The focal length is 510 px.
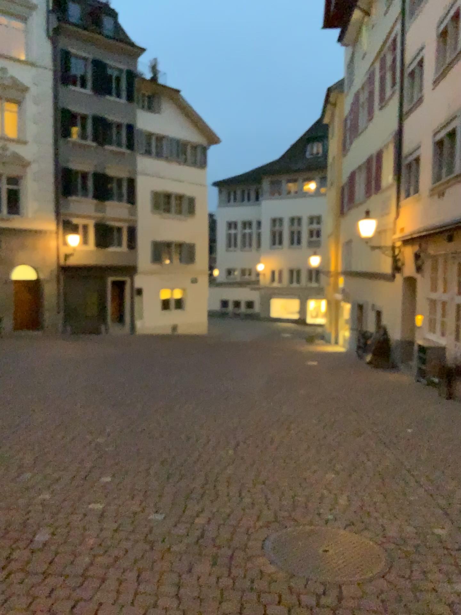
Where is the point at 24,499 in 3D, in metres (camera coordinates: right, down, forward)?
(-1.42, 1.37, 3.55)

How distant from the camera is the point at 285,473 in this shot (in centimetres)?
446

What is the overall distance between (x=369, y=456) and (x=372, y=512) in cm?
136

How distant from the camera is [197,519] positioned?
3.39m

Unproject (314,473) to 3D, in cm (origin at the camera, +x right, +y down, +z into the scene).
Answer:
(74, 150, 448)

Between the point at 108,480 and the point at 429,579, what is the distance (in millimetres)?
2399

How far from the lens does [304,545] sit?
3.09m

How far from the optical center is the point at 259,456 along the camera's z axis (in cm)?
491

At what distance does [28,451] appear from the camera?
4.66 meters

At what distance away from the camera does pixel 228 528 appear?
326cm

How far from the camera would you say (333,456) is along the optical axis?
196 inches

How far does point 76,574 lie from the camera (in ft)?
8.58

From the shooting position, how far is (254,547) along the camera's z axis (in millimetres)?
3020

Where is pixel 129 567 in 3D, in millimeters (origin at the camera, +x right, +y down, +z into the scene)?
(-527, 1404, 2719)
